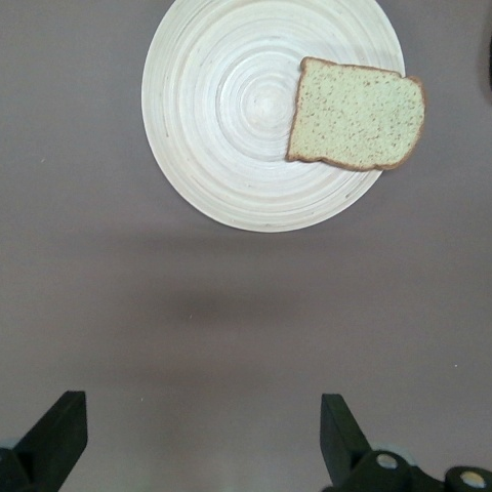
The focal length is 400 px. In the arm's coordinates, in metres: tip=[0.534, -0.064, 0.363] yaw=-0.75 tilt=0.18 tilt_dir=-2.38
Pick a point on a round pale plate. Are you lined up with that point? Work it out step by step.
Round pale plate: at (221, 72)
Spot straight below the gripper: (225, 224)
Offset right in the picture ≈ 0.000 m
Offset up in the picture ≈ 0.182 m
Picture right, in the arm's axes = (cos(yaw), sin(yaw)) = (cos(-0.75), sin(-0.75)) = (0.732, -0.682)
Picture up, in the arm's axes = (-sin(yaw), cos(yaw)) = (0.682, 0.732)
Move = offset right * picture right + offset up * picture up = 0.000 * (0.732, -0.682) + 0.182 * (0.682, 0.732) = (0.124, 0.133) m
New position = tip + move = (0.534, -0.064) + (0.124, 0.133) = (0.658, 0.069) m
Length of the move = sqrt(0.124^2 + 0.133^2) = 0.182 m
Lined up (within 0.02 m)? 0.182 >= 0.02, so no
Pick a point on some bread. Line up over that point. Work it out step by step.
Bread: at (358, 118)
Spot straight below the gripper: (225, 224)
Offset right in the picture ≈ 0.153 m
Offset up in the picture ≈ 0.125 m
Picture right, in the arm's axes = (cos(yaw), sin(yaw)) = (cos(-0.75), sin(-0.75)) = (0.732, -0.682)
Picture up, in the arm's axes = (-sin(yaw), cos(yaw)) = (0.682, 0.732)
Move = offset right * picture right + offset up * picture up = 0.153 * (0.732, -0.682) + 0.125 * (0.682, 0.732) = (0.197, -0.013) m
New position = tip + move = (0.534, -0.064) + (0.197, -0.013) = (0.731, -0.077) m
Length of the move = sqrt(0.197^2 + (-0.013)^2) = 0.197 m
Lined up before the move (within 0.02 m)? 0.197 >= 0.02, so no
